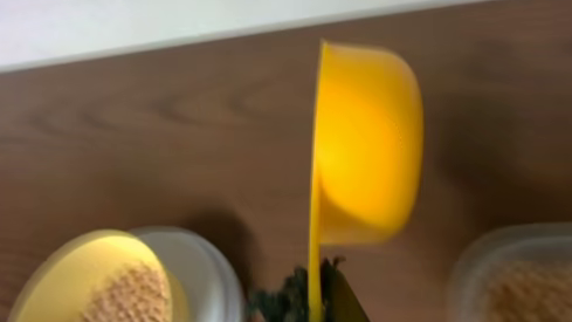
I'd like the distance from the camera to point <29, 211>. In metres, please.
0.434
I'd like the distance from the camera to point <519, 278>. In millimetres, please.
202
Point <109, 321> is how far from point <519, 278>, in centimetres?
27.2
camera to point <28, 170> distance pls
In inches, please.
18.6
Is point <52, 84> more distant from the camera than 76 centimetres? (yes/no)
No
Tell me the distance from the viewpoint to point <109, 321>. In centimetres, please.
27.6
